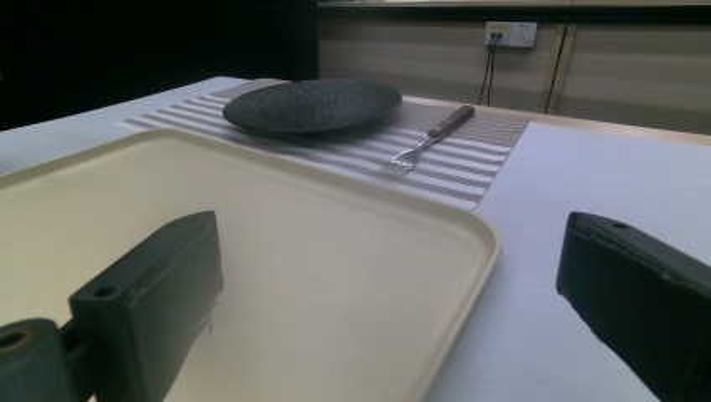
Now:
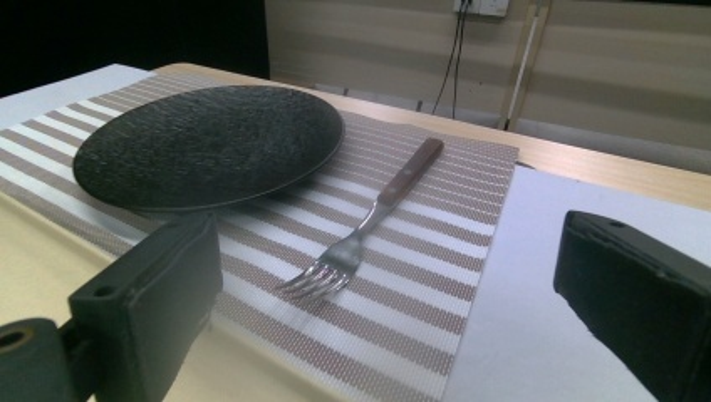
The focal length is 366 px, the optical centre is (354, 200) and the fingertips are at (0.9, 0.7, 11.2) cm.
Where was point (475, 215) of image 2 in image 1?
[497, 143]
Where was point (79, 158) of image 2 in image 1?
[224, 114]
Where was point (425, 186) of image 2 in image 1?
[461, 131]
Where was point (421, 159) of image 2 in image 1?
[458, 115]
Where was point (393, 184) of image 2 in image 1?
[438, 125]
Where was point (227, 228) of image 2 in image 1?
[326, 149]
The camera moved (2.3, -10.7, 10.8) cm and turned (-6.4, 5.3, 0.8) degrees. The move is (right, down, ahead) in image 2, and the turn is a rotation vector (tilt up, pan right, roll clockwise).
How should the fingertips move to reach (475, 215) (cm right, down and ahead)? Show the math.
In image 1: (497, 143)
Lens distortion: small
Corrected for the turn = (497, 143) rotated by (6.4, -5.3, -0.8) degrees = (461, 101)
Shift in y = 101 - 215 = -114 px
Pixels from centre = 101 - 200 = -99 px
Depth = (focal length * move down - pixels from centre * move ahead) / shift = (366 * (-10.7) - (-99) * 10.8) / (-114) = (-3916.2 - (-1069.2)) / (-114) = -2847 / (-114) = 25.0 cm
Right of the camera = (x - centre x) * depth / focal length = (475 - 354) * 25.0 / 366 = 8.3 cm
Down from the camera = (y - centre y) * depth / focal length = (215 - 200) * 25.0 / 366 = 1.0 cm
From the fingertips = (right, down, depth) - fingertips = (8.3, 1.0, 25.0) - (0.9, 0.7, 11.2) = (7.4, 0.3, 13.8) cm
Between the fingers? no
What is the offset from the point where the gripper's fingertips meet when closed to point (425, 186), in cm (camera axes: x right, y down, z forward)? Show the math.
In image 1: (461, 131)
Lens distortion: small
Corrected for the turn = (461, 131) rotated by (6.4, -5.3, -0.8) degrees = (426, 88)
Shift in y = 88 - 186 = -98 px
Pixels from centre = 88 - 200 = -112 px
Depth = (focal length * move down - pixels from centre * move ahead) / shift = (366 * (-10.7) - (-112) * 10.8) / (-98) = (-3916.2 - (-1209.6)) / (-98) = -2706.6 / (-98) = 27.6 cm
Right of the camera = (x - centre x) * depth / focal length = (425 - 354) * 27.6 / 366 = 5.4 cm
Down from the camera = (y - centre y) * depth / focal length = (186 - 200) * 27.6 / 366 = -1.1 cm
From the fingertips = (right, down, depth) - fingertips = (5.4, -1.1, 27.6) - (0.9, 0.7, 11.2) = (4.5, -1.8, 16.4) cm
Between the fingers? no
